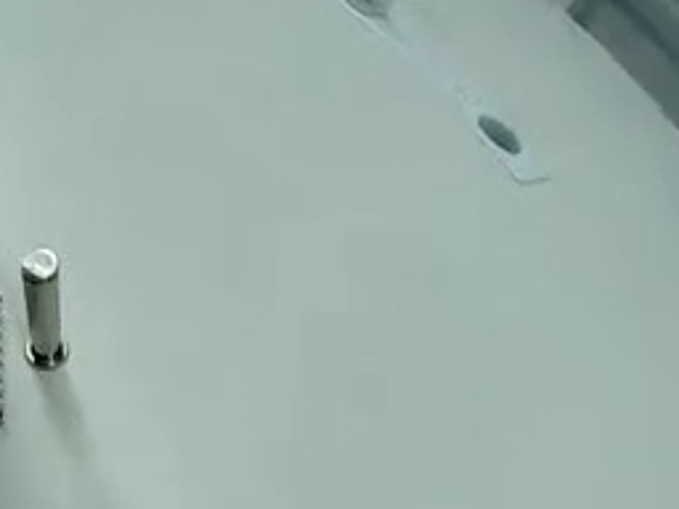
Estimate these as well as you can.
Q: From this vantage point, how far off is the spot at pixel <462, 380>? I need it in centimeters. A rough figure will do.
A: 26cm
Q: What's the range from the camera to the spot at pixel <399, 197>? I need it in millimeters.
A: 324mm
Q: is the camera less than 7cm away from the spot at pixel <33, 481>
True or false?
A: False
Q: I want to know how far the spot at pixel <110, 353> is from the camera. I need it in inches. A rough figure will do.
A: 8in
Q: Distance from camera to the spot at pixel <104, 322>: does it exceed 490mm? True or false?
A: False
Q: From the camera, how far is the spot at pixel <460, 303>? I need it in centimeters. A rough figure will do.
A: 29cm
